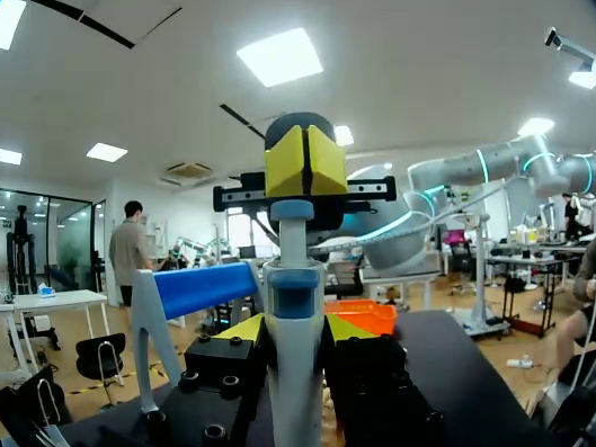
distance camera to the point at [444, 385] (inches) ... 12.7
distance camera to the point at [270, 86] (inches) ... 84.2
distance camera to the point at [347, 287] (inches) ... 109.9
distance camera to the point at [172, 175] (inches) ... 167.2
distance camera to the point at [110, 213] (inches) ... 144.7
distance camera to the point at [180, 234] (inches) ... 203.6
